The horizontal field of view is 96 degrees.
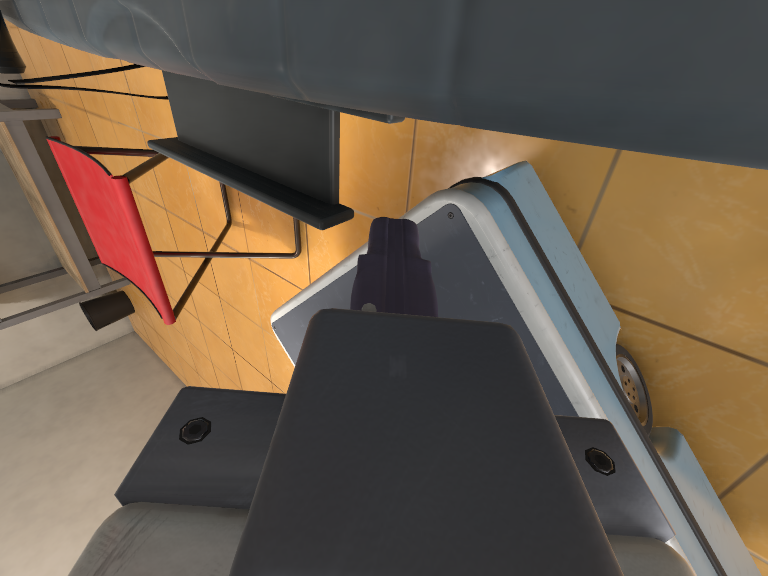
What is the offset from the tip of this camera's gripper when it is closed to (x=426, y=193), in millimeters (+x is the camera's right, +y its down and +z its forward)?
(71, -142, 450)

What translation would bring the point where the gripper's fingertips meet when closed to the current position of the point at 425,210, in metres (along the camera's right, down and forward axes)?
(0.040, -0.057, 0.202)

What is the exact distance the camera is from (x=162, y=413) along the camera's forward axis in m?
2.444

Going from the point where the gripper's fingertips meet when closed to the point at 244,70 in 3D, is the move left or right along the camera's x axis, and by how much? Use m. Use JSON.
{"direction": "left", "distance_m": 0.046}

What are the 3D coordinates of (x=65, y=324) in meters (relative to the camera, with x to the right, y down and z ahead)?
(-2.473, 0.283, 2.691)

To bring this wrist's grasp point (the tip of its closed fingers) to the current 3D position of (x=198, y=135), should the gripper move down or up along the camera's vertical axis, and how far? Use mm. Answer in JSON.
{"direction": "up", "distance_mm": 69}

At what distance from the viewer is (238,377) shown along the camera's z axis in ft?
5.717

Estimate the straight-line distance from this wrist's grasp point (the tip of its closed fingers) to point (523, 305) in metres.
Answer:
0.224

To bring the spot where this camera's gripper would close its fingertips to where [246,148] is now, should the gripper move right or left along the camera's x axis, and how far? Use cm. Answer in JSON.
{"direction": "left", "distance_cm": 8.0}

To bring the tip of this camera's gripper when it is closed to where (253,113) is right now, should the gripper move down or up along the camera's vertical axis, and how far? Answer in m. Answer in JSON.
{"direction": "up", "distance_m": 0.062}

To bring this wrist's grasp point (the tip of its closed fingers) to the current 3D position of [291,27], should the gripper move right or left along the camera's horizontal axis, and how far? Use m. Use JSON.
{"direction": "left", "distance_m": 0.027}

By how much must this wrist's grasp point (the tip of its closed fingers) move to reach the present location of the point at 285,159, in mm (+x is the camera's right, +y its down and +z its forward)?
(-53, -38, 6)

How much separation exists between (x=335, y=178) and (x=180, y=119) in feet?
0.453

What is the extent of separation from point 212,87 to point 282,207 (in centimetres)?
8.6

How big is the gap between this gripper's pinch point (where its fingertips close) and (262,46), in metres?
0.091

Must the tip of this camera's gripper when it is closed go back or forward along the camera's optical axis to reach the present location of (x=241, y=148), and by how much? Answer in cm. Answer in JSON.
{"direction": "forward", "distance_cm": 2.6}

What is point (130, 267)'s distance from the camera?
2.562ft

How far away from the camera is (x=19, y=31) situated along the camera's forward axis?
171.6cm

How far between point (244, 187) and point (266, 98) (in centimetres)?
4.3

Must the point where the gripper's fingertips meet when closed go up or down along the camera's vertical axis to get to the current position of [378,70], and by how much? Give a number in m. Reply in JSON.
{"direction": "up", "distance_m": 0.021}
